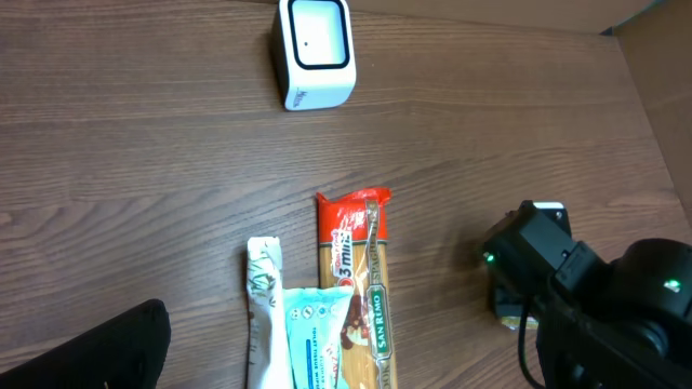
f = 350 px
- camera to the surface at (591, 227) distance pls
- 635 mm.
- camera to the surface at (41, 227) distance pls
- 332 mm.
- camera to the surface at (609, 164) distance pls
- 700 mm.
- camera to the surface at (465, 294) distance pls
- 497 mm.
